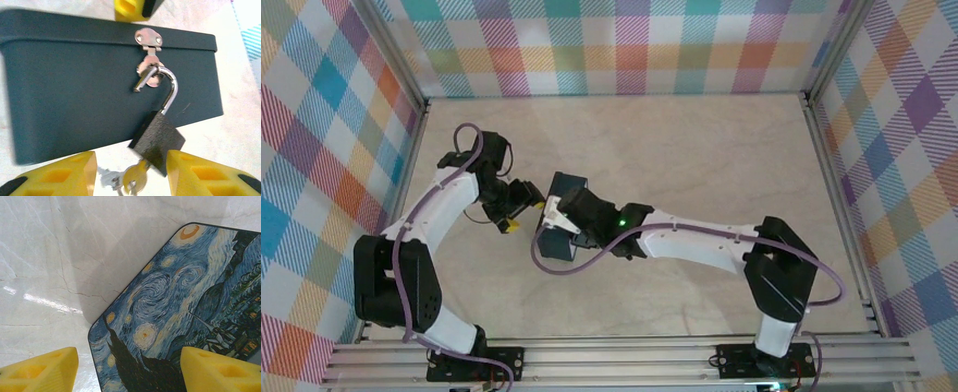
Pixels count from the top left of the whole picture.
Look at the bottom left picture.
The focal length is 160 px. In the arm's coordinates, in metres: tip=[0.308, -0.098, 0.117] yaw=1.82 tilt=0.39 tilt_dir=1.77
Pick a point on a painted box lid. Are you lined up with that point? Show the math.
Painted box lid: pixel (163, 318)
Spot straight below the gripper: (93, 288)
Offset right in the image ~ 0.038 m
Offset up in the image ~ 0.001 m
Image right, in the arm's axes = (cos(yaw), sin(yaw)) = (cos(1.82), sin(1.82)) = (-0.247, 0.969)
Image up, in the arm's axes = (-sin(yaw), cos(yaw)) = (-0.969, -0.247)
Move = offset right * image right + offset up * image up = 0.038 * (-0.247, 0.969) + 0.001 * (-0.969, -0.247) = (-0.010, 0.037) m
New position = tip + move = (0.308, -0.098) + (-0.010, 0.037) = (0.298, -0.061) m
Distance to move = sqrt((-0.010)**2 + 0.037**2) = 0.038 m
Lined up (within 0.02 m)? 0.038 >= 0.02, so no
